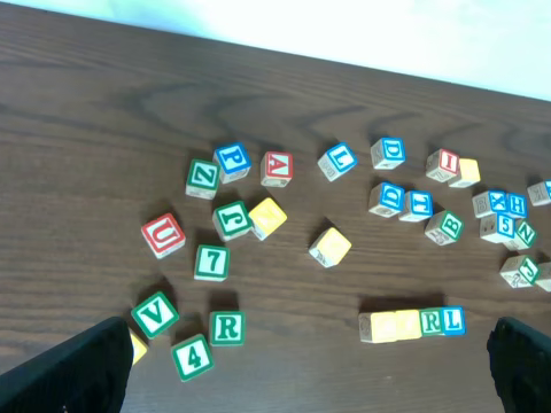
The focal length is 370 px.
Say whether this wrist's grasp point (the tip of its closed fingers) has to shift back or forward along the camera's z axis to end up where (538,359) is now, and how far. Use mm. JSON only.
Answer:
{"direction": "back", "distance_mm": 26}

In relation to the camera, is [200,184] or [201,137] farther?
[201,137]

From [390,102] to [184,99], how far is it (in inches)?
10.95

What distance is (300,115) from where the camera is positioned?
469mm

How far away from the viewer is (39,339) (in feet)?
1.112

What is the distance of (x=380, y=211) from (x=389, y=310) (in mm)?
117

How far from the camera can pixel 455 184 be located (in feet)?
1.599

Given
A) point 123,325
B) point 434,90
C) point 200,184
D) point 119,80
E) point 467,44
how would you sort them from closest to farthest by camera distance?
point 123,325 → point 200,184 → point 119,80 → point 467,44 → point 434,90

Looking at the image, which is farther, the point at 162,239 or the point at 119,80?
the point at 119,80

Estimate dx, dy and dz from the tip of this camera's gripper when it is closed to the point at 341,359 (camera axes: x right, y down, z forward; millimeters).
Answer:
(64, 132, 302)

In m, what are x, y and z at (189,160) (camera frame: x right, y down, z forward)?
(-0.093, -0.051, 0.418)

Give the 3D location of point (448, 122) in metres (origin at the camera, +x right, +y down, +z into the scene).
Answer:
(0.256, -0.125, 0.531)

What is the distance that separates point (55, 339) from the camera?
34.2cm

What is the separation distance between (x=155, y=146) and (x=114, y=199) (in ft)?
0.232

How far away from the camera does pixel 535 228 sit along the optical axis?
1.693ft

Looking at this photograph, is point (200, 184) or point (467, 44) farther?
point (467, 44)

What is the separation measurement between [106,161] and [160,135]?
0.061 metres

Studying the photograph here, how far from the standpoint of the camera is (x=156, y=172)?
405 mm

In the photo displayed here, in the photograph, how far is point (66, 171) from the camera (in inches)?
15.12

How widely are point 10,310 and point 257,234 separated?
228mm

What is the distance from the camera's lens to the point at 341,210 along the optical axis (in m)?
0.446

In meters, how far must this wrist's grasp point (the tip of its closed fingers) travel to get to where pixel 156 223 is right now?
0.291

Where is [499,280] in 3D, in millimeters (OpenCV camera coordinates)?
(302, 100, 475)

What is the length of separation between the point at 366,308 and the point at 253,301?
13.2cm

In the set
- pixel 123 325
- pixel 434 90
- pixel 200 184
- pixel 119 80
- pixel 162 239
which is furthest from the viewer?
pixel 434 90

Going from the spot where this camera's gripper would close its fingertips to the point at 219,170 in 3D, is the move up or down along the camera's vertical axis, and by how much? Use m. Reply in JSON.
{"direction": "up", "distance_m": 0.071}

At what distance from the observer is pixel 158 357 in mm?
357
